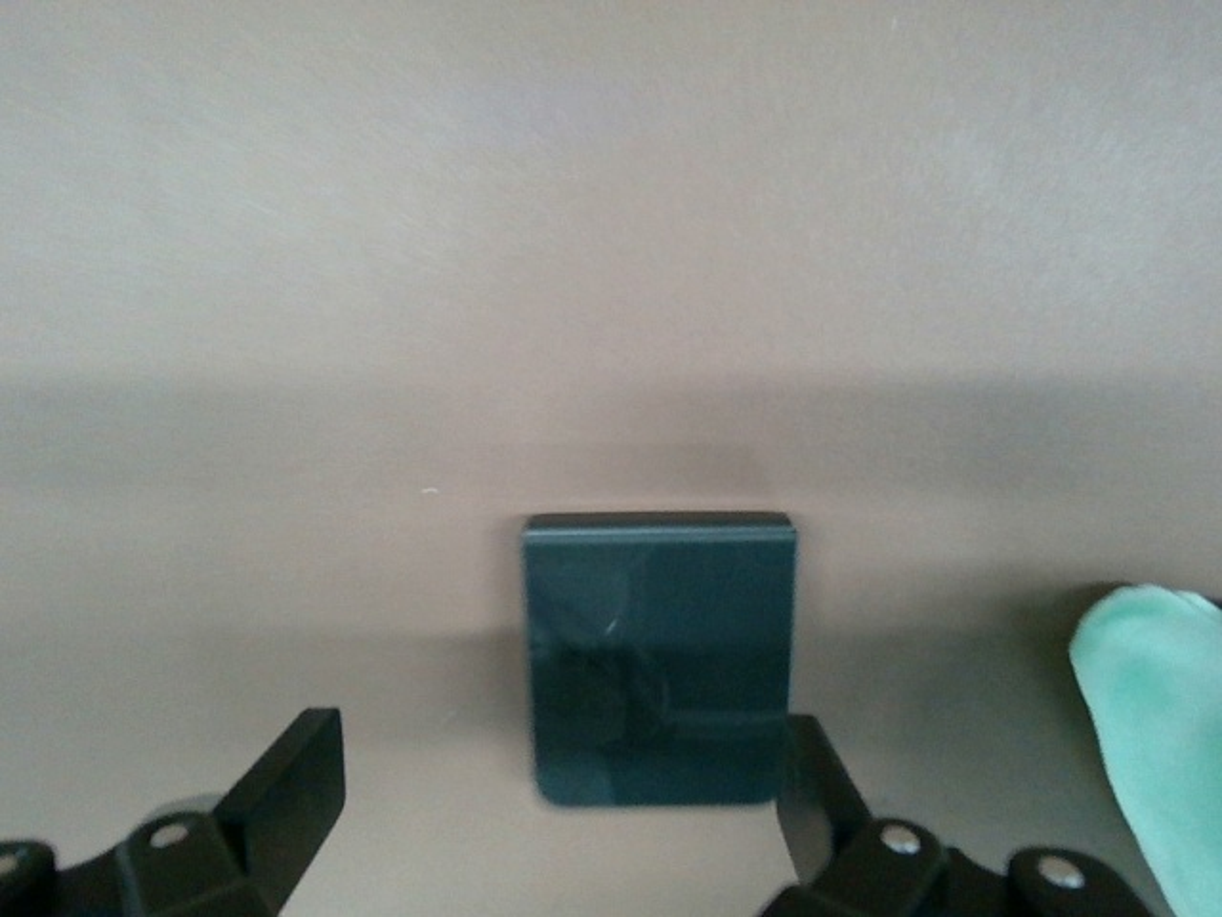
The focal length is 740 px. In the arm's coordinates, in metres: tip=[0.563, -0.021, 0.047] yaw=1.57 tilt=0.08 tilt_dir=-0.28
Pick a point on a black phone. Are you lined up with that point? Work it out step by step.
Black phone: at (661, 648)
Going straight down, the gripper lands at: (578, 651)
Gap right in the image ≈ 0.023 m
Gap up in the image ≈ 0.001 m
Image right, in the arm's axes = (cos(yaw), sin(yaw)) = (cos(1.57), sin(1.57)) = (0.001, 1.000)
Image up, in the arm's axes = (-sin(yaw), cos(yaw)) = (-1.000, 0.001)
Move = gap right × image right + gap up × image up = 0.023 × (0.001, 1.000) + 0.001 × (-1.000, 0.001) = (-0.001, 0.023) m
New position = tip + move = (0.563, -0.021) + (-0.001, 0.023) = (0.562, 0.002) m
Distance to move = √((-0.001)² + 0.023²) = 0.023 m
Lined up (within 0.02 m)? 0.023 ≥ 0.02, so no
